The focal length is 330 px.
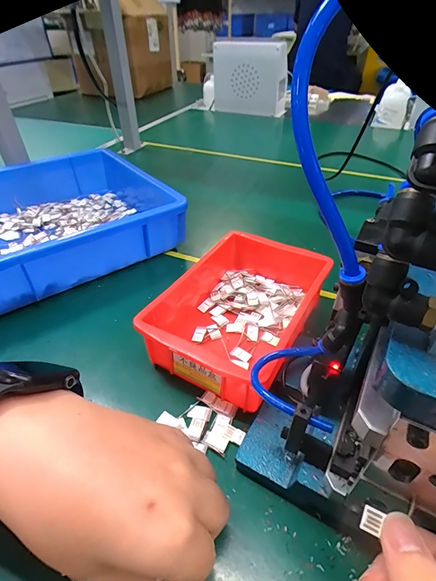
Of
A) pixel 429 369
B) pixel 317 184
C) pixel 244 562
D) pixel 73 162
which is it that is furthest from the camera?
pixel 73 162

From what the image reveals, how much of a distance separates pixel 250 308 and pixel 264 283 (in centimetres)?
5.1

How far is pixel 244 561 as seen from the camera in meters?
0.216

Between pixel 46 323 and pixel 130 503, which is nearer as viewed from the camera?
pixel 130 503

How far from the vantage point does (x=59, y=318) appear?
0.373 metres

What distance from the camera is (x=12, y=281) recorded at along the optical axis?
35.7 cm

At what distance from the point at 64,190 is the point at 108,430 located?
57.8 cm

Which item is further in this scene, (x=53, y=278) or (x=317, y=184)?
(x=53, y=278)

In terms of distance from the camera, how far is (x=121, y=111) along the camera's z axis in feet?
2.738

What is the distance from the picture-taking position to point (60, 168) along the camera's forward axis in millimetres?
572

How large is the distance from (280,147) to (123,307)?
41.66 inches

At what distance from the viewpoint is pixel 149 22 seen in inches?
53.45

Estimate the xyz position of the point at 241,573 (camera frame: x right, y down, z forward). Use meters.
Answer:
(0.015, 0.180, 0.212)

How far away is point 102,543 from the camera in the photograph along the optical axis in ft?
0.474

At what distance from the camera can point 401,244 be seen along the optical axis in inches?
4.50

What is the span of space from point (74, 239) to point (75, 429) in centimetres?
25.9

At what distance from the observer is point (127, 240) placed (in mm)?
427

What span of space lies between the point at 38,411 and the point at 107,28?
0.866 metres

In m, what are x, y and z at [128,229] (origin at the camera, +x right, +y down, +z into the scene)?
(-0.111, -0.076, 0.414)

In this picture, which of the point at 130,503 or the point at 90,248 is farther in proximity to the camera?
the point at 90,248

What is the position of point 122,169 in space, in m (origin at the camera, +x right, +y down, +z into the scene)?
(-0.176, -0.224, 0.613)

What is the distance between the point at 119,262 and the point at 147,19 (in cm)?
139.1

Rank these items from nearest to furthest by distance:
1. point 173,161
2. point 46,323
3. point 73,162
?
point 46,323, point 73,162, point 173,161
